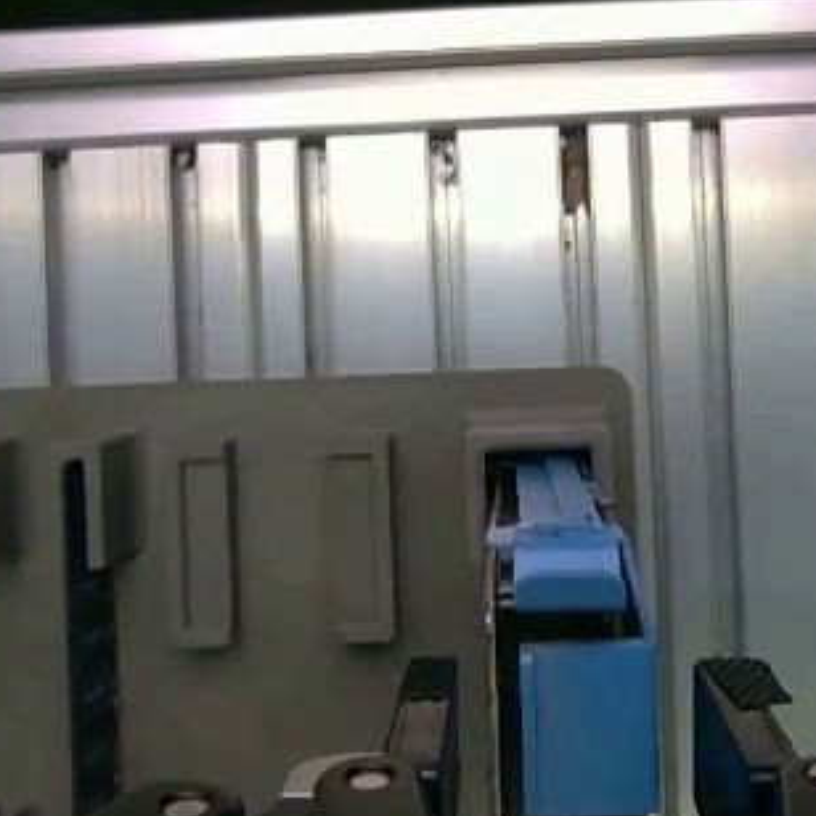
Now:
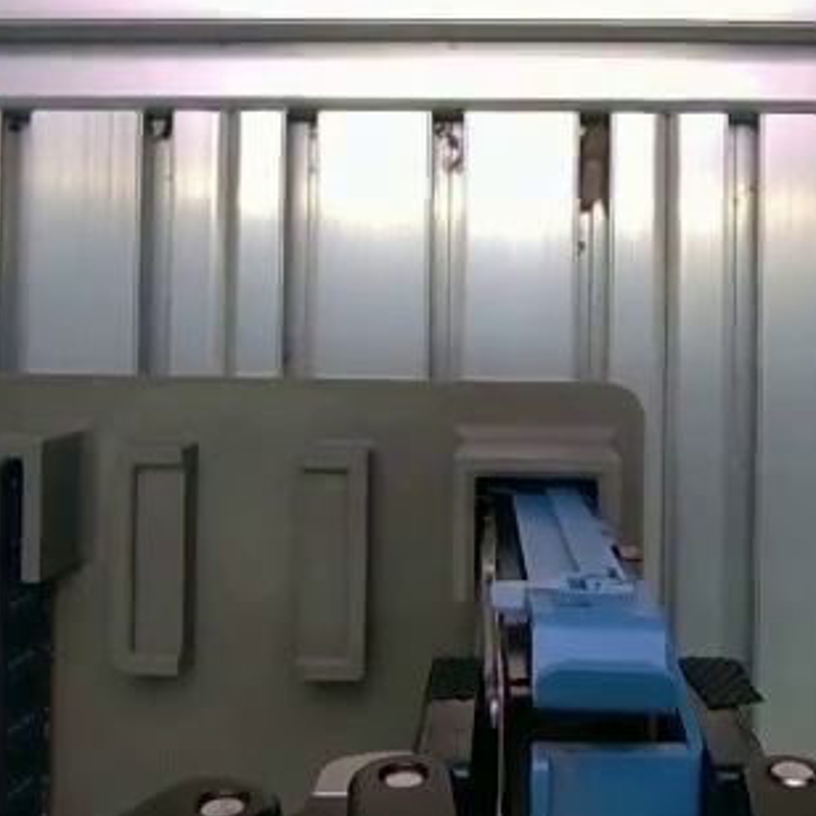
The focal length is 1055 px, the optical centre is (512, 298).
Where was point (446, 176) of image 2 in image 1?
[443, 189]
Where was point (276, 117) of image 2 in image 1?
[288, 145]
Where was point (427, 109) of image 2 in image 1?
[423, 130]
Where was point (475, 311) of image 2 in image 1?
[476, 309]
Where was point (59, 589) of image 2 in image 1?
[117, 576]
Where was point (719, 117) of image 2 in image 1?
[684, 124]
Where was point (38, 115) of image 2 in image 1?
[75, 154]
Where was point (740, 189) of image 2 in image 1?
[706, 187]
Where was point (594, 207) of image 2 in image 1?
[577, 210]
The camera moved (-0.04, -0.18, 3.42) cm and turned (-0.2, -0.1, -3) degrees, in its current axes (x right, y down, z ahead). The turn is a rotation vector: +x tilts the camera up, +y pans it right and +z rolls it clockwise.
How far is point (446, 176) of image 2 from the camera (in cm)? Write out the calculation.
In image 1: (443, 189)
Lens distortion: small
Corrected for the turn = (443, 189) rotated by (0.2, 0.1, 3) degrees = (451, 182)
Shift in y = 182 - 176 = 6 px, too small to triangulate
Depth ≈ 29.0 cm
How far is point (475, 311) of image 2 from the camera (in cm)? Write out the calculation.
In image 1: (476, 309)
Lens distortion: small
Corrected for the turn = (476, 309) rotated by (0.2, 0.1, 3) degrees = (477, 303)
Shift in y = 303 - 311 = -8 px, too small to triangulate
Depth ≈ 28.5 cm
